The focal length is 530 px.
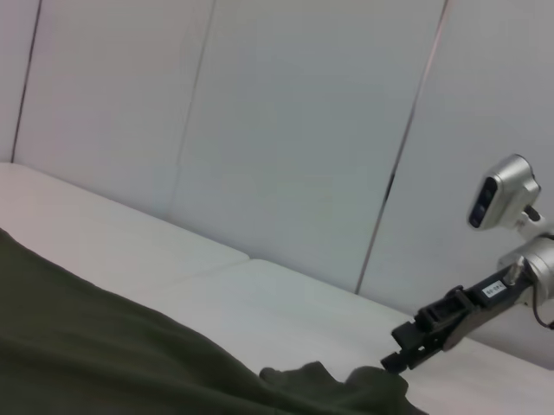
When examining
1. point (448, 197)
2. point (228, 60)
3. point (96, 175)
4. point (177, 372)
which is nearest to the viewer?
point (177, 372)

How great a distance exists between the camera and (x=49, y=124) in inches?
43.16

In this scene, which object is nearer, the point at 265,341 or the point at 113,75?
the point at 265,341

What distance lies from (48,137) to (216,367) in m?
0.816

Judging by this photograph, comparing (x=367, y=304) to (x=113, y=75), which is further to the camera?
(x=113, y=75)

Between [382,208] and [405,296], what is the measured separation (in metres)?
0.143

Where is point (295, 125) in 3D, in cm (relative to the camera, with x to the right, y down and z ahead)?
(4.1, -14.5, 88.8)

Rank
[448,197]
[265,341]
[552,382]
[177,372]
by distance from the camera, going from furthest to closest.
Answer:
[448,197]
[552,382]
[265,341]
[177,372]

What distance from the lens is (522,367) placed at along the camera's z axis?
722mm

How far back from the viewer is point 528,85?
0.745 meters

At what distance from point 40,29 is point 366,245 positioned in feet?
2.588

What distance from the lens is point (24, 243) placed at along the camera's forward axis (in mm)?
689

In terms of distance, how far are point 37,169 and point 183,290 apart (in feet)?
2.027

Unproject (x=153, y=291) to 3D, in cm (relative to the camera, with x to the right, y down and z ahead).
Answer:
(-14.2, 9.7, 63.8)

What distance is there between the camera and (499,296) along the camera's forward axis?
546 mm

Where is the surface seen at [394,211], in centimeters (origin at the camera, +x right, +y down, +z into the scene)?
(19.3, 0.0, 82.9)

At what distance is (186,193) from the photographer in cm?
98.7

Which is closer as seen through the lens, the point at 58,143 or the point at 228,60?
the point at 228,60

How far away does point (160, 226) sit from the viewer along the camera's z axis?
95.2cm

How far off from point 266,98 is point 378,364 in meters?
0.497

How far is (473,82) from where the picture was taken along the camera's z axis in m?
0.773

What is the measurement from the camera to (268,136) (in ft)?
2.985

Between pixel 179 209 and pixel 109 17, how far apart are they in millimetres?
395
